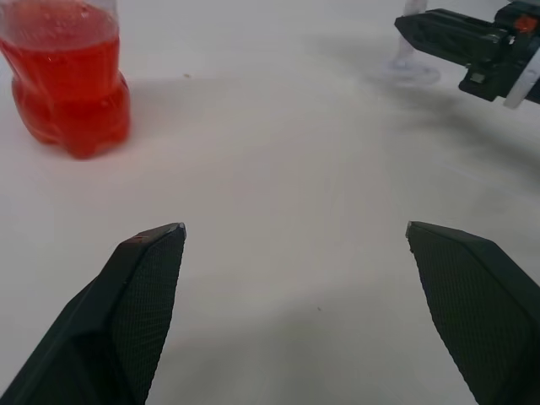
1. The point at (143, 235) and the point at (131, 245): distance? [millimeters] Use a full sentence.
The distance separating the point at (143, 235) and the point at (131, 245) is roughly 11 millimeters.
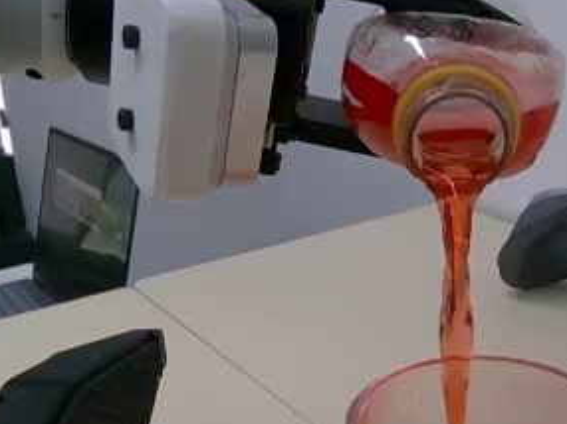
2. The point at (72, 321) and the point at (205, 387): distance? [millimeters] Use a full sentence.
The distance separating the point at (72, 321) and the point at (205, 387) is roughly 168 millimeters.
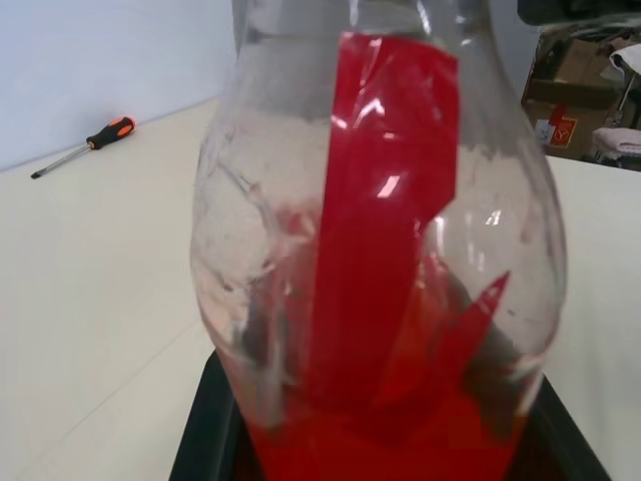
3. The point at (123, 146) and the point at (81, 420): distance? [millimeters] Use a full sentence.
The distance separating the point at (123, 146) and the point at (81, 420) is roughly 459 millimeters.
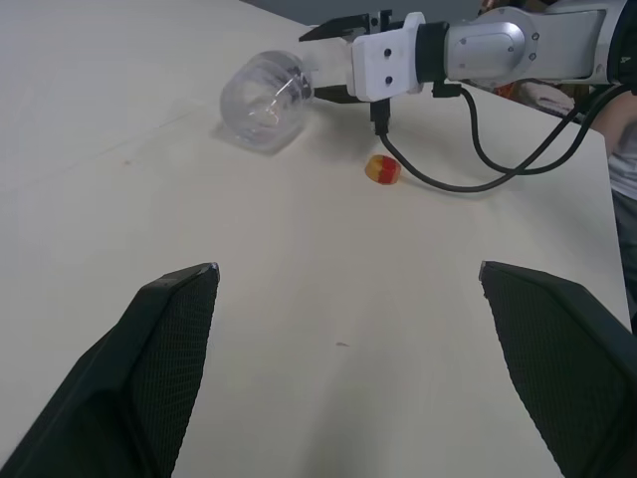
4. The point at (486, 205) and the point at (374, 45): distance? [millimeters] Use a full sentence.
The distance separating the point at (486, 205) and the point at (374, 45) is roughly 165 millimeters.
